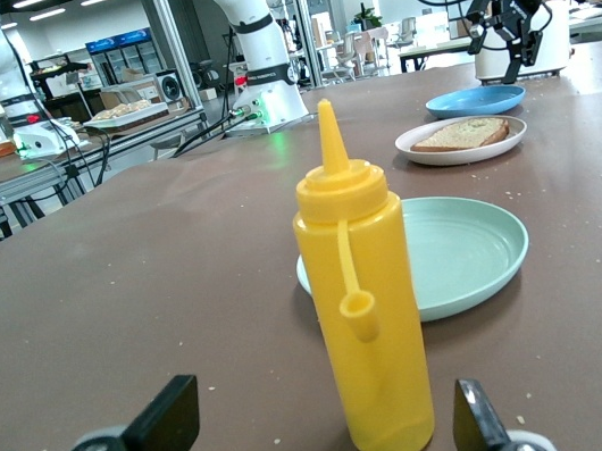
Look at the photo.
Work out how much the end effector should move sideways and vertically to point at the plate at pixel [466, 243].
11.1 cm to the right, then 1.7 cm up

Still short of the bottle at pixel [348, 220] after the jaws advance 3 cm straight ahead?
no

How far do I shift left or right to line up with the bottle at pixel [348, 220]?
0.7 cm to the right

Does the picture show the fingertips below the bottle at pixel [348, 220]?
yes

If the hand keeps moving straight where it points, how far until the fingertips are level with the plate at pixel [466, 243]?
about 24.2 cm

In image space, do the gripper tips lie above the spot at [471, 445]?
yes

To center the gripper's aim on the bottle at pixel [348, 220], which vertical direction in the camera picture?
up

